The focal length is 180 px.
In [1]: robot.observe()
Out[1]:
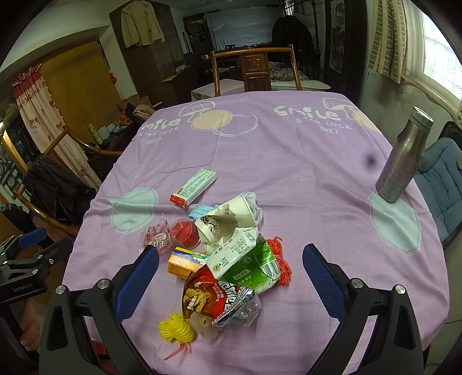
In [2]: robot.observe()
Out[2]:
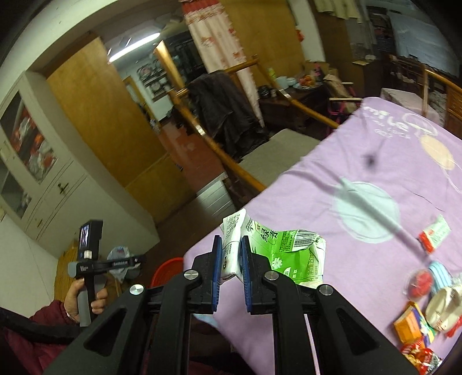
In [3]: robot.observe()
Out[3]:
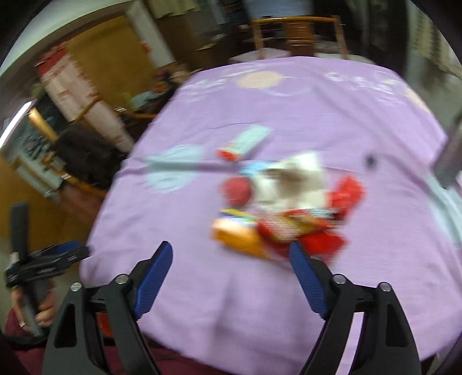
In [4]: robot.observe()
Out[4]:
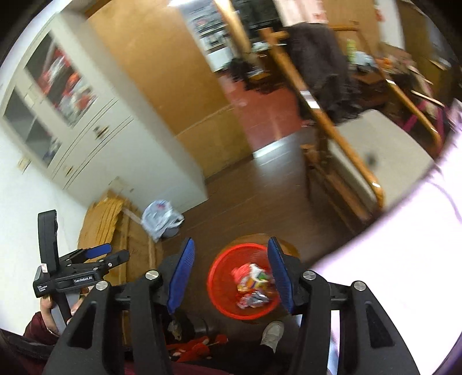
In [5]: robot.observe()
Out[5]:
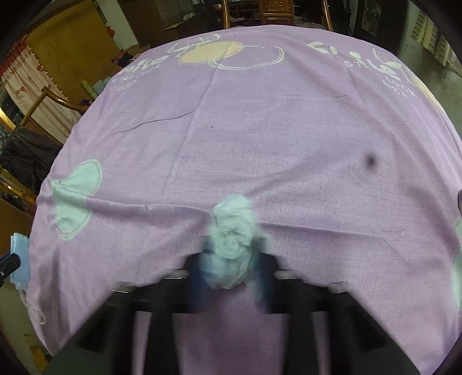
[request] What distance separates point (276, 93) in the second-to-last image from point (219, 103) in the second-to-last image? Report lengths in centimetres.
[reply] 170
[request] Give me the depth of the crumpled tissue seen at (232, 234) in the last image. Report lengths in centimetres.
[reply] 11
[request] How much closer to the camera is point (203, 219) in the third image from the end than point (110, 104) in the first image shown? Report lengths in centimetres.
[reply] 142
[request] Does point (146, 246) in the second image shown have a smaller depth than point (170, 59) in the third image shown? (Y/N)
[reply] Y
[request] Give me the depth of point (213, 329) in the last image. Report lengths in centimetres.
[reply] 10
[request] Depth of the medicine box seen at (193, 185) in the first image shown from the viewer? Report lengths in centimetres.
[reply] 35
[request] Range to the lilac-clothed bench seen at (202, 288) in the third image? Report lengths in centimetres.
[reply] 22
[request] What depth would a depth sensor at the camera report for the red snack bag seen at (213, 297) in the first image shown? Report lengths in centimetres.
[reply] 18
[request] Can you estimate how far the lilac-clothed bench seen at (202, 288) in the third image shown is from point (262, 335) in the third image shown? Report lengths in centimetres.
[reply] 11
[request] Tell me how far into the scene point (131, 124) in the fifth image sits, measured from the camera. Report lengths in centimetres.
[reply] 22
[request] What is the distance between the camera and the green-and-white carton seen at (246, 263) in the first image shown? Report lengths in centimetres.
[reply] 23
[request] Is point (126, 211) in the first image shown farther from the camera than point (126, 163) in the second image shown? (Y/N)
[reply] N
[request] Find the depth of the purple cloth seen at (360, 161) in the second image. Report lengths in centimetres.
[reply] 35
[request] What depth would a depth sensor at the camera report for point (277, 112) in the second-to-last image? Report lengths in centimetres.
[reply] 208
